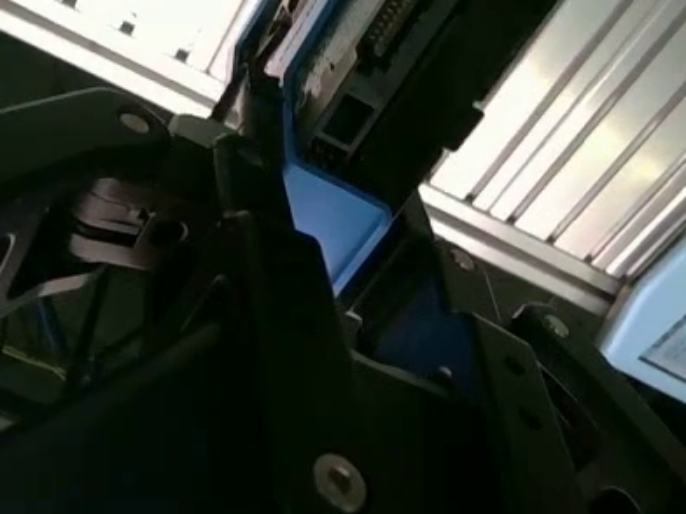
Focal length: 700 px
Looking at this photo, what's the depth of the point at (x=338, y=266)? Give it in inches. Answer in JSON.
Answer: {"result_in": 4.9}
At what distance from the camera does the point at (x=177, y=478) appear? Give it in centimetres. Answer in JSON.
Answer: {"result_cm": 6.7}
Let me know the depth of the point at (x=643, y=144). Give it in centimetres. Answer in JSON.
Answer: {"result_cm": 52.3}
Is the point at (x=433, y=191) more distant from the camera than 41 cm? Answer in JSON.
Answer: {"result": true}
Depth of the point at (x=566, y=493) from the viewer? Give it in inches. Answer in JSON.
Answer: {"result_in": 3.2}
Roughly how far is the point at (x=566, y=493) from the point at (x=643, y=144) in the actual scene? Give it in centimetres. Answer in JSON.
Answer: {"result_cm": 49.4}
